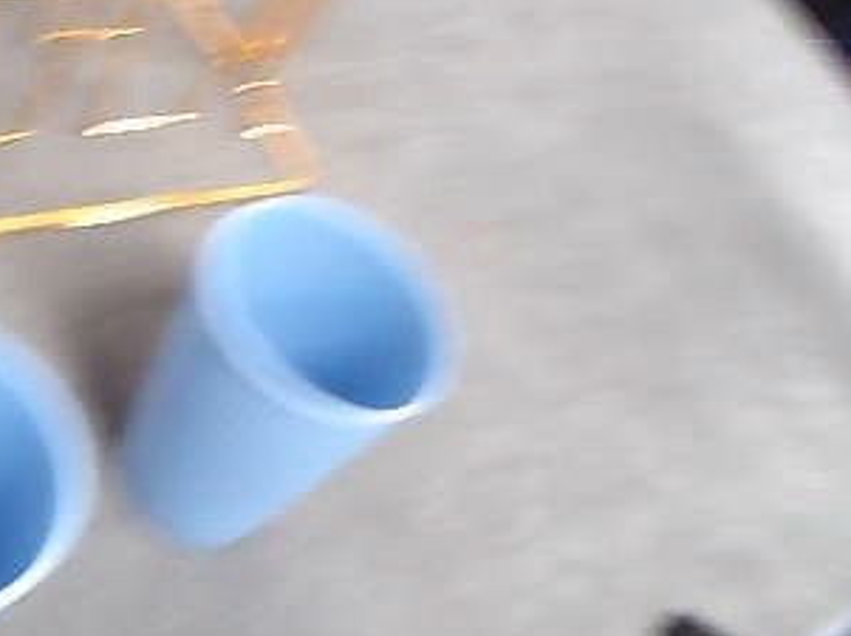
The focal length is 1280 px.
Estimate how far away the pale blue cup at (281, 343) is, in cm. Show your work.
Actual size ≈ 12.2 cm
Edge pixels: (122, 455), (411, 253)
Apparent size = √((411 − 122)² + (455 − 253)²) = 353 px
Distance = focal length × actual size / apparent size = 1280 × 12.2 / 353 = 44.2 cm
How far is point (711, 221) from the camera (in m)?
0.73
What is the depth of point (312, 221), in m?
0.41
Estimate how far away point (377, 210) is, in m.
0.59
